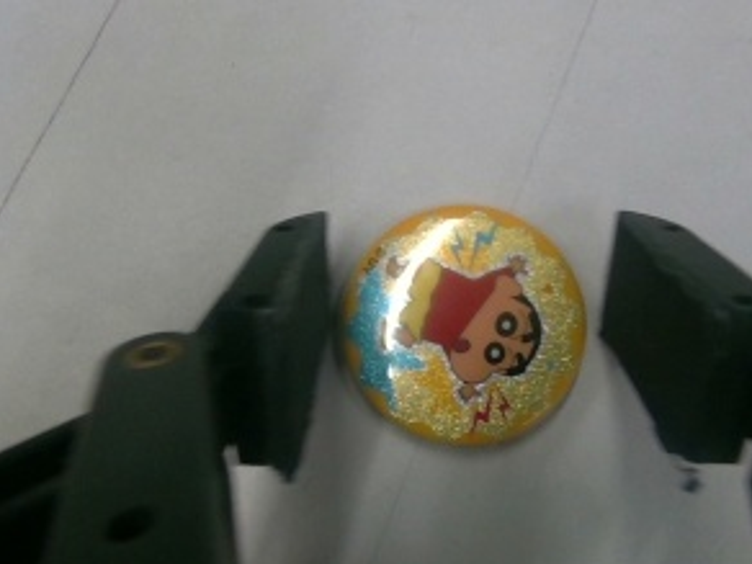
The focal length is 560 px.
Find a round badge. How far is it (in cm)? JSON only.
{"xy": [464, 328], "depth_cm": 9.9}
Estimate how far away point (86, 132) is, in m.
0.11
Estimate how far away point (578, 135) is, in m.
0.11
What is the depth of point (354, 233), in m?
0.11
